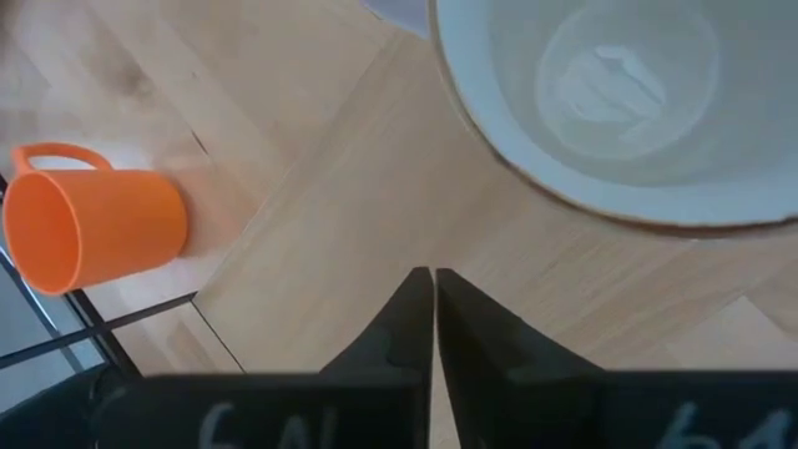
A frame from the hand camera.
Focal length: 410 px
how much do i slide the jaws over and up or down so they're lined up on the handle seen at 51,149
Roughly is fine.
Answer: 11 in left; 0 in up.
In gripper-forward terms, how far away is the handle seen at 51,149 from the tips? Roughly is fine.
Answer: Around 8 in.
